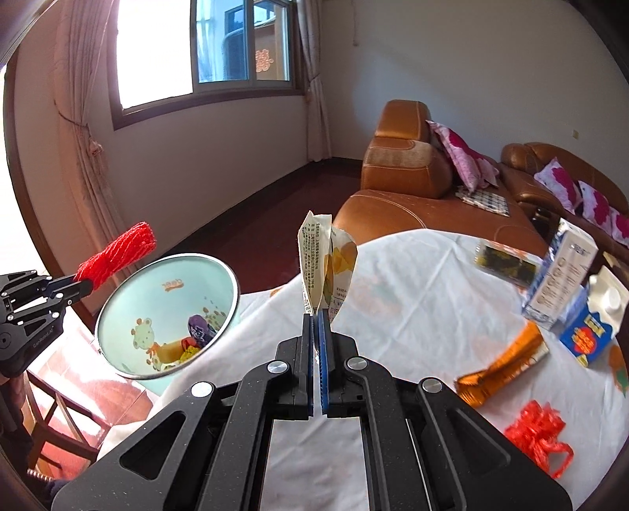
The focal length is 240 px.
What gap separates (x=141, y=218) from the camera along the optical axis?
3.401 feet

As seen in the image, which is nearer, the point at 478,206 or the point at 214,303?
the point at 214,303

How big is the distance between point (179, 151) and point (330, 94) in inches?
71.65

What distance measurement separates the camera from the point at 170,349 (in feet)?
1.222

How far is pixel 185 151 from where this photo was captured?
1.162 meters

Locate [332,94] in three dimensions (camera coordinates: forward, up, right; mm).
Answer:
(2164, 1755, 233)

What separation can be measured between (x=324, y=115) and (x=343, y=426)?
260.4 cm

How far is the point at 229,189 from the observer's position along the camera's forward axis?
5.234 ft

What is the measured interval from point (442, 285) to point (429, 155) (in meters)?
1.009

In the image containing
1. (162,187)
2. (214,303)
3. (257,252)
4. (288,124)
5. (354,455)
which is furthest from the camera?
(288,124)

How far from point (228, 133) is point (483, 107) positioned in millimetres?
2343

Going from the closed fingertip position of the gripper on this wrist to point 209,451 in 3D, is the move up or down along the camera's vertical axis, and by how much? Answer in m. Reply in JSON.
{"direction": "down", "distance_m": 0.021}

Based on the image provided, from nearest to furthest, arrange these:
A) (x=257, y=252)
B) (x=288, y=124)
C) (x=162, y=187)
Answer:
(x=162, y=187)
(x=257, y=252)
(x=288, y=124)

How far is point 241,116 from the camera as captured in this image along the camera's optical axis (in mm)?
1452

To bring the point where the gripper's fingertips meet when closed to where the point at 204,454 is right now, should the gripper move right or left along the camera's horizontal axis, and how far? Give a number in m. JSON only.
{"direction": "left", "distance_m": 0.031}

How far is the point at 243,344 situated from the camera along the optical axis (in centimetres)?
20.4

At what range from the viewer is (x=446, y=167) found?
3.563ft

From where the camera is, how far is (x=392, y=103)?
1.312 m

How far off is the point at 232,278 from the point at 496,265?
372 millimetres

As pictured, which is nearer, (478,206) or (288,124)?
(478,206)

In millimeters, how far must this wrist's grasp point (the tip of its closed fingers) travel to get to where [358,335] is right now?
109

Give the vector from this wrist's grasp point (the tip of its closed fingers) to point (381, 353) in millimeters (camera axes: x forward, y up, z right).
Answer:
(76, -52, 64)

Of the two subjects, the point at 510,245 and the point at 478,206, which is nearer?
the point at 510,245

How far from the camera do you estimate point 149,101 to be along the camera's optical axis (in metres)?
0.865

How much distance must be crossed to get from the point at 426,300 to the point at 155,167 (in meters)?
1.328

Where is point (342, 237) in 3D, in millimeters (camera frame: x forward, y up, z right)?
(141, 12, 18)

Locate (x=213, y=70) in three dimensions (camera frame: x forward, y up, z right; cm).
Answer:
(116.8, 126.0, -65.6)
